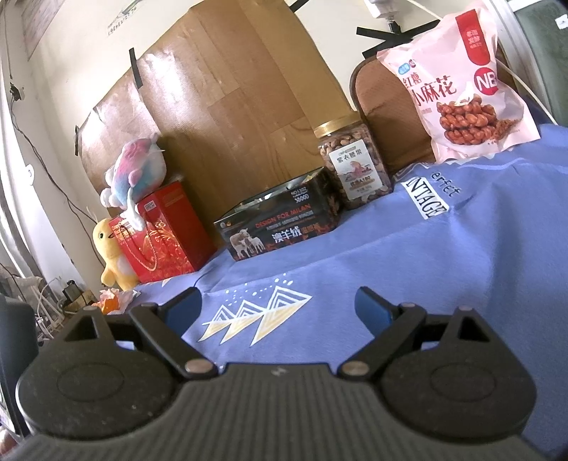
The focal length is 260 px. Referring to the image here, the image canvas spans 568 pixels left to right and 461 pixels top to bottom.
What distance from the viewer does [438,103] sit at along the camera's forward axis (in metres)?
0.326

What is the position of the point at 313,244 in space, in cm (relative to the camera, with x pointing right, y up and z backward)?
(5.3, -2.5, -37.7)

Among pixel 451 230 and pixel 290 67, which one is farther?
pixel 290 67

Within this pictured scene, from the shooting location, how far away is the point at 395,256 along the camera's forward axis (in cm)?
23.8

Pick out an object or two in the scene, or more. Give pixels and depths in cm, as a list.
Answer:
- black open tin (277, 223): 41.8 cm

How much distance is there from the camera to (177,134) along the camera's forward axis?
1.850ft

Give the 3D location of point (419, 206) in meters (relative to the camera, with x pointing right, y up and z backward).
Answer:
(0.182, 0.027, -0.303)

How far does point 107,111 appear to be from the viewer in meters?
0.577

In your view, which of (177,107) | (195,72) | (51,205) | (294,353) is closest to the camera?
(294,353)

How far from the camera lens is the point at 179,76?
49.7 cm

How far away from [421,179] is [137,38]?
0.712m

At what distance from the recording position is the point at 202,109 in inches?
20.57

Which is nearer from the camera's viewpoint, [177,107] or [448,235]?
[448,235]

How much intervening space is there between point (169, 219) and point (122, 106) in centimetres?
35.7

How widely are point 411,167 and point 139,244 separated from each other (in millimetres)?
605

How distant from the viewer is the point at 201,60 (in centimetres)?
47.0

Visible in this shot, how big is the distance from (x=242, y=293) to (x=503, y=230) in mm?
304

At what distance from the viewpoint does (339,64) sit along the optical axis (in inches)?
16.88
